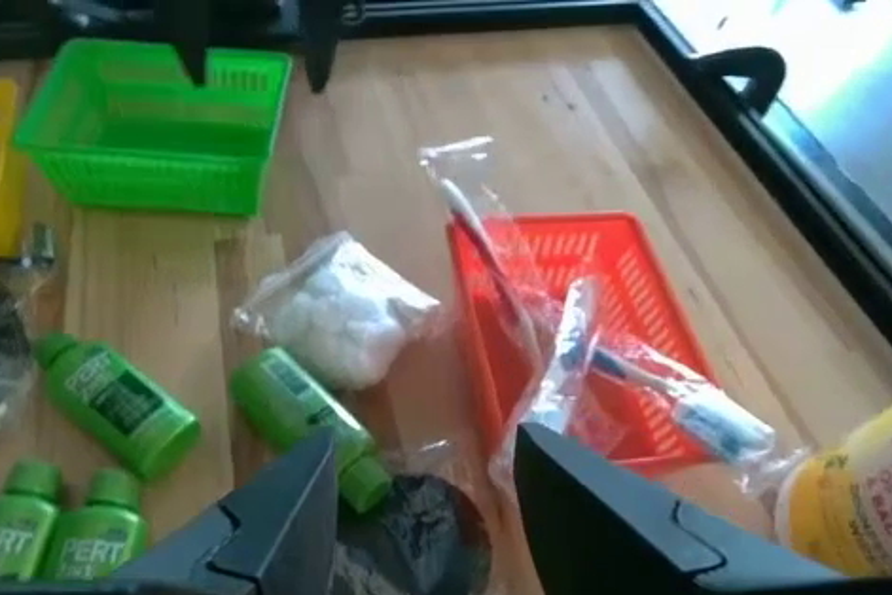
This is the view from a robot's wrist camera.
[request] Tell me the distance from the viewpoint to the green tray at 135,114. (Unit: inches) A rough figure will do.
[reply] About 17 in.
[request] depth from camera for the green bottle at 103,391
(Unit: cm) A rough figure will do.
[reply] About 30 cm.
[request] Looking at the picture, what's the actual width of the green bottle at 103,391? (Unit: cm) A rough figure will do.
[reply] About 4 cm.
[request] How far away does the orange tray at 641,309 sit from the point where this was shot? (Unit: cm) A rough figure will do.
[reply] About 34 cm.
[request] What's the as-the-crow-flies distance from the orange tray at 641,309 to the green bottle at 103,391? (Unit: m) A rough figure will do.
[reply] About 0.28 m.
